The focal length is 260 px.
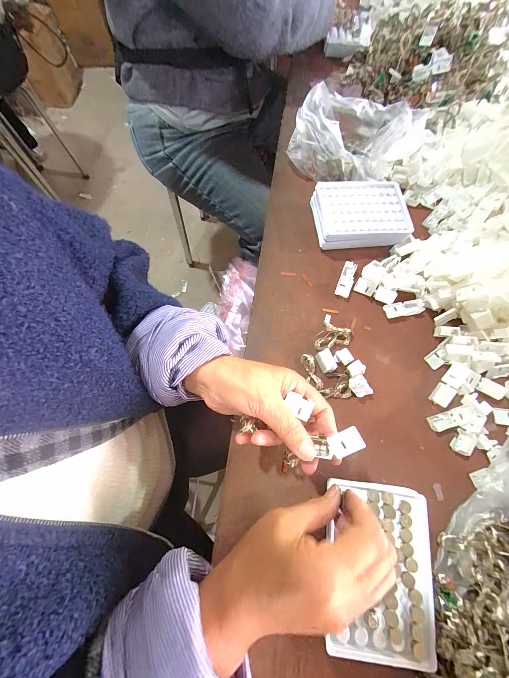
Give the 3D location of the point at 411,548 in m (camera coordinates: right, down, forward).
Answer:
(0.148, 0.198, 0.242)

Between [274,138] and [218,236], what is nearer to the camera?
[274,138]

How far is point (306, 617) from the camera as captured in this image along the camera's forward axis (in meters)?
0.166

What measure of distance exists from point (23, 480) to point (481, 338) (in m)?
0.496

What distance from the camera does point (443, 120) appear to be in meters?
0.465

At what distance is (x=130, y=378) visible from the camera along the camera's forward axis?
246 millimetres

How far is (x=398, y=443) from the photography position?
0.999 ft

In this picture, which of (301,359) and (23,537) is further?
(301,359)

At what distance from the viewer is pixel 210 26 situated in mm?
488

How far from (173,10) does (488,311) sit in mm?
744

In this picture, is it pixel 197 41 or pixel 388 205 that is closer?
pixel 388 205

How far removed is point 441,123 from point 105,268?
2.048 feet

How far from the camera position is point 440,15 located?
477 mm

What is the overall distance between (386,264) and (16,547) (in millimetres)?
476

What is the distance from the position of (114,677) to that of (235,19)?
0.841 m

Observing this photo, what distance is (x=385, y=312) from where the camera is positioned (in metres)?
0.361

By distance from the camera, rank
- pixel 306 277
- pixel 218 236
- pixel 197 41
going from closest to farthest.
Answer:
pixel 306 277, pixel 197 41, pixel 218 236

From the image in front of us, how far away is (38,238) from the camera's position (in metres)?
0.187

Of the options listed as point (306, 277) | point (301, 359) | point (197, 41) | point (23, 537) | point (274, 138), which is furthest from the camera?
point (274, 138)

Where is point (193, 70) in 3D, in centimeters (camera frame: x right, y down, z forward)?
(-12.8, -56.9, 54.2)

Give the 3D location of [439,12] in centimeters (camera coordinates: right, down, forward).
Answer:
(34.5, -60.9, 47.8)

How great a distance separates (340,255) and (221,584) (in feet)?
1.347

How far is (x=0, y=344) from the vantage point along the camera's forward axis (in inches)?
6.51
